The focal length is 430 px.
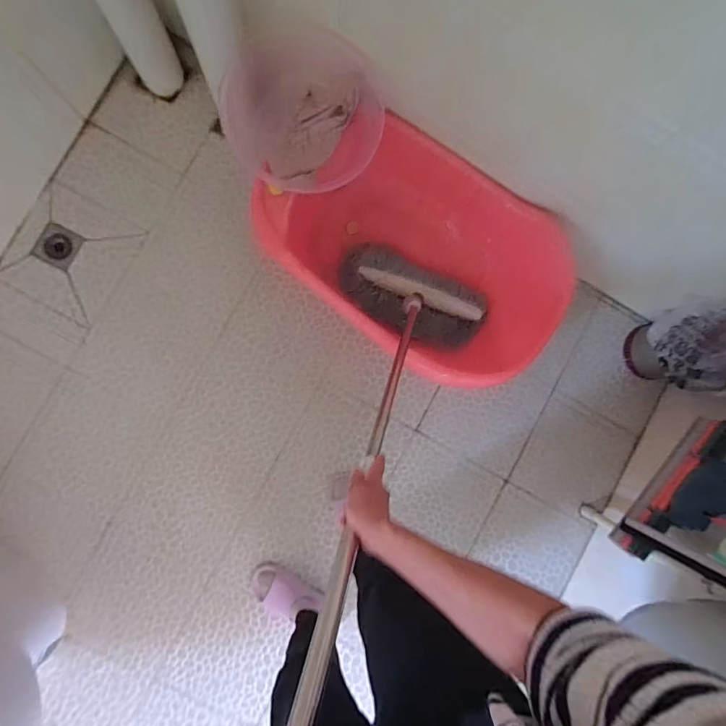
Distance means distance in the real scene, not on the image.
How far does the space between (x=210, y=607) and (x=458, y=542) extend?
2.323 ft

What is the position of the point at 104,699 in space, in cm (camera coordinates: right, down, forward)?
(-68.7, 89.5, 115.6)

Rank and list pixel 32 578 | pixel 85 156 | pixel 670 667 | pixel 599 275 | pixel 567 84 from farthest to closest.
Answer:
1. pixel 599 275
2. pixel 85 156
3. pixel 32 578
4. pixel 567 84
5. pixel 670 667

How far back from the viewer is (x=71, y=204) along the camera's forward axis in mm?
1199

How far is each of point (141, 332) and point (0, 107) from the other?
1.948ft

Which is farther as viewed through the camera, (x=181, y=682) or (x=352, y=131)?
(x=181, y=682)

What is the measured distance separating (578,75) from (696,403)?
0.810 meters

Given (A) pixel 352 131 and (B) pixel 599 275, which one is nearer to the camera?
(A) pixel 352 131

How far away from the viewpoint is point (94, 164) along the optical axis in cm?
120.7

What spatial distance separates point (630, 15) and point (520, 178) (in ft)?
1.112

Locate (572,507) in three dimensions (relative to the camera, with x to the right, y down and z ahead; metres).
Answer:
(0.626, 0.433, 1.299)

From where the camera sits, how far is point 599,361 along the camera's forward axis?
4.388 feet

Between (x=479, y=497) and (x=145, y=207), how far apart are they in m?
1.265

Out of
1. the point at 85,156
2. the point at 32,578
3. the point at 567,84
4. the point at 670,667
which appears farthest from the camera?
the point at 85,156

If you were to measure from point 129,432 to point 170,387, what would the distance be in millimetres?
164

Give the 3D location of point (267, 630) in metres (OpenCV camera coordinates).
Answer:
(-0.263, 0.736, 1.194)

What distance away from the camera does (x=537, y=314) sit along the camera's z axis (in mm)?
1070

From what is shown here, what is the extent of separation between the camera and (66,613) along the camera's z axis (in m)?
1.142

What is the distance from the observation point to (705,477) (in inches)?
38.40

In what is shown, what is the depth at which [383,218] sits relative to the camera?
3.886 ft

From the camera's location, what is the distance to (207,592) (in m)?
1.181

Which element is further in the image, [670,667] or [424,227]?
[424,227]

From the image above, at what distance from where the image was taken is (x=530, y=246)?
1.067 meters
